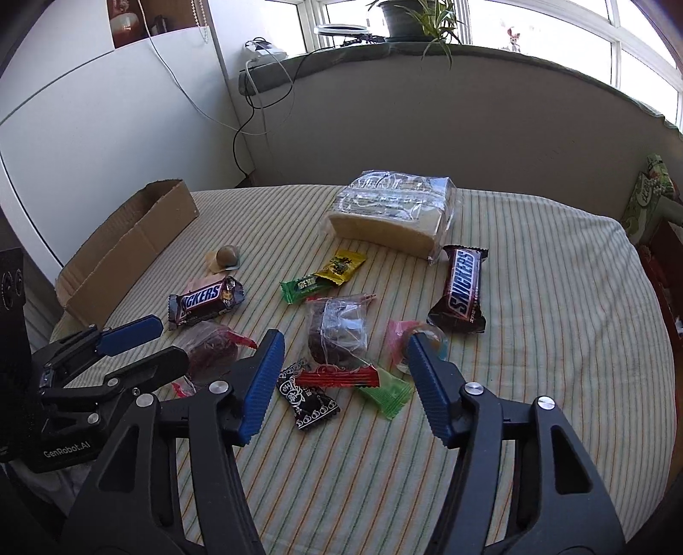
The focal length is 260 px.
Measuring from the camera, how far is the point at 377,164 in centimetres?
61.9

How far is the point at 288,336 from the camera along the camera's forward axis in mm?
194

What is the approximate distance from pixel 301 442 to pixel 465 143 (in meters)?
0.625

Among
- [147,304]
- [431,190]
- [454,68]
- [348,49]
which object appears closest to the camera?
[431,190]

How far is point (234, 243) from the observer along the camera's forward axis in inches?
11.36

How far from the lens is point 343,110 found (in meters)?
0.543

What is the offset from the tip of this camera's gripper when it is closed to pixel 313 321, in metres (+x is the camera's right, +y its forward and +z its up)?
(-0.020, 0.037, 0.003)

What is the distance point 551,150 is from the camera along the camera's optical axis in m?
0.430

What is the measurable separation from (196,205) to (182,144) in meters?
0.266

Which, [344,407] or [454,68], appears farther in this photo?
[454,68]

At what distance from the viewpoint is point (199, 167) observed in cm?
57.4

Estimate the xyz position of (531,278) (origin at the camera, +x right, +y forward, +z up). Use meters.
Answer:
(0.161, 0.183, -0.008)

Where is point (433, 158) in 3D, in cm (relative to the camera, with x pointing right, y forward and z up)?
(21.5, 56.2, 26.5)

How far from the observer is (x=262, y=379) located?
0.087 m

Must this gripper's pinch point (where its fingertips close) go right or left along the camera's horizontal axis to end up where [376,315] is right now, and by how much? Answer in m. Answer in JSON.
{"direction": "right", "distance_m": 0.024}

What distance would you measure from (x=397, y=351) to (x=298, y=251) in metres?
0.142

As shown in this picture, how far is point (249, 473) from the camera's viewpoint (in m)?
0.121

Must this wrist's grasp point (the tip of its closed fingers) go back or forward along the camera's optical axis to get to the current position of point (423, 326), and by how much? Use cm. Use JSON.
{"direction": "forward", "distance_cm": 3.4}

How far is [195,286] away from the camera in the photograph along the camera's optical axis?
0.806 ft

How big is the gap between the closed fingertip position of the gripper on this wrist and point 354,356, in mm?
22

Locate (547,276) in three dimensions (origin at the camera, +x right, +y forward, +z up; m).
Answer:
(0.179, 0.180, -0.006)

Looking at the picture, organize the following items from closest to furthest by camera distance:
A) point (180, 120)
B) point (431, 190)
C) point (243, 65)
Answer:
1. point (431, 190)
2. point (180, 120)
3. point (243, 65)

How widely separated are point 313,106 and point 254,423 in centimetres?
66.0

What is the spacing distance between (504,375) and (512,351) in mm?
19

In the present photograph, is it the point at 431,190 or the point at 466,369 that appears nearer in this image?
the point at 466,369

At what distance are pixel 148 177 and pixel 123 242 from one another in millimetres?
298

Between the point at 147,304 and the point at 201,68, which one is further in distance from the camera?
the point at 201,68
